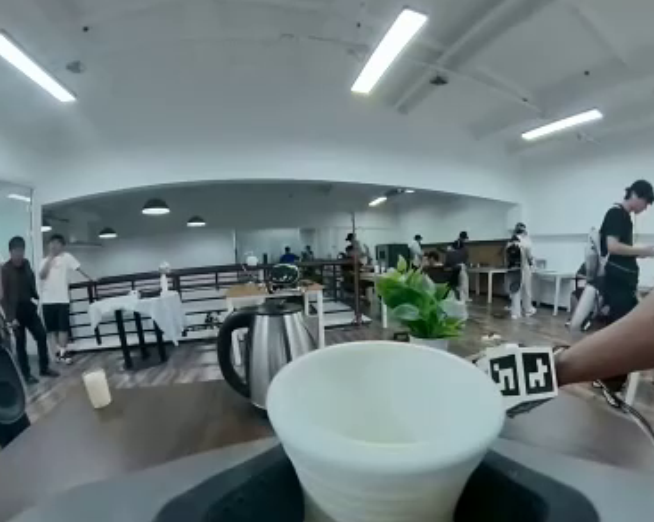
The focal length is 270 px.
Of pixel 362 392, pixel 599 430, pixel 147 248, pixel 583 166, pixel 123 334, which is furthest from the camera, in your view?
pixel 147 248

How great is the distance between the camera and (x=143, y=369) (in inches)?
97.56

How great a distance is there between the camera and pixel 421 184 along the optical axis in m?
3.902

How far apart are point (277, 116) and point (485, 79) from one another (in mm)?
2680

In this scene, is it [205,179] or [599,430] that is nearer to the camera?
[599,430]

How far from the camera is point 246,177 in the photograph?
3393 millimetres

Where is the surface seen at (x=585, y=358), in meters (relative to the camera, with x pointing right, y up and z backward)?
(0.364, -0.127, -0.259)

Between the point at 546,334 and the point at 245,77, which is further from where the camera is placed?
the point at 245,77

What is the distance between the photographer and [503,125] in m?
3.569

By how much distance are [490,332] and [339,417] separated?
3699 millimetres

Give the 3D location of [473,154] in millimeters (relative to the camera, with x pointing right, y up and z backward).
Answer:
(2382, 1896, -4085)

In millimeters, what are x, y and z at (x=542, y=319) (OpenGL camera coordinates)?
(3294, -809, -3266)

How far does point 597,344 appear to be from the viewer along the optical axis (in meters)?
0.253

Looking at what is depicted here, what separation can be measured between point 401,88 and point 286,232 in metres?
2.930

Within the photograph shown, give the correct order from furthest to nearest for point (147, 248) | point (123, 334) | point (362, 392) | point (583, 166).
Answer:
point (147, 248), point (583, 166), point (123, 334), point (362, 392)

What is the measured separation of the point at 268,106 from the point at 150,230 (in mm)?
2949

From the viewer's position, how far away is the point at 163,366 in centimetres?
256.7

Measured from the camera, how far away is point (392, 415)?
0.078m

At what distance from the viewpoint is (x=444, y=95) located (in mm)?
3346

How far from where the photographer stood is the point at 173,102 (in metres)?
3.099

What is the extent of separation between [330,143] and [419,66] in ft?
4.838

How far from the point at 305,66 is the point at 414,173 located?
2065 millimetres

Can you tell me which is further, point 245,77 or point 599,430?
point 245,77
